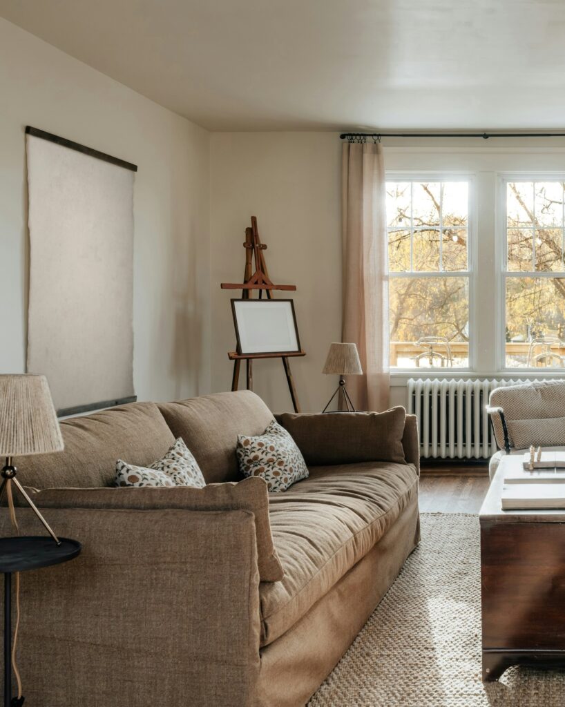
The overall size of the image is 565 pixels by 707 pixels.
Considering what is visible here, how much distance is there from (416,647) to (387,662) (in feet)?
0.58

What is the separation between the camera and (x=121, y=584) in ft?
6.63

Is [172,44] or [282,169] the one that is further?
[282,169]

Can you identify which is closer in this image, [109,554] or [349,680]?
[109,554]

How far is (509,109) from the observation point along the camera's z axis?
19.2 ft

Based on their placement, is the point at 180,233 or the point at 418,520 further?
the point at 180,233

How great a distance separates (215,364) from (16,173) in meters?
2.93

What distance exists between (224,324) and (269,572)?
472cm

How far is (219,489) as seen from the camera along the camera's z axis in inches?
81.3

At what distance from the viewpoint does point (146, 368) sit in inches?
223

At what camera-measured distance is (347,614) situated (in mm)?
2818

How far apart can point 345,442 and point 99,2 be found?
250 cm

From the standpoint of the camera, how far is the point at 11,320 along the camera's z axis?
4.11 meters

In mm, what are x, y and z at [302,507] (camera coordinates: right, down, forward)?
(77, 604, 3145)

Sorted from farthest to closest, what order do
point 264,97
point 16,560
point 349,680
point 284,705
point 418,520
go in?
point 264,97 > point 418,520 > point 349,680 > point 284,705 > point 16,560

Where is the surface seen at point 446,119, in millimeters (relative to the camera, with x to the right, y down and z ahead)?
(1265, -1809, 6176)

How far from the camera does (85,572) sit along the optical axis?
205 cm

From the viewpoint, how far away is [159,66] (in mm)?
4840

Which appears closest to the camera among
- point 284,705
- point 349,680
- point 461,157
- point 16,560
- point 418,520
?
point 16,560

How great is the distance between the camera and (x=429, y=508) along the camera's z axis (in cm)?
516

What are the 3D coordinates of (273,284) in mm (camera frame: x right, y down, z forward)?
(-76, -565, 6516)

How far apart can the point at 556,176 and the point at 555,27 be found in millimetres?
2628

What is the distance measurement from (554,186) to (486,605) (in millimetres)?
4932
